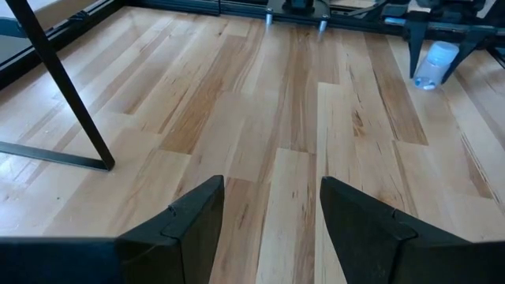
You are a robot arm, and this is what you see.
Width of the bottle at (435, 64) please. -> The true width of the bottle at (435, 64) is 3.5 cm.
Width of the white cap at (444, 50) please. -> The true width of the white cap at (444, 50) is 3.3 cm.
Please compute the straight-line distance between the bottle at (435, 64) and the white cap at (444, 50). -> Taking depth into account, the bottle at (435, 64) and the white cap at (444, 50) are 1.9 cm apart.
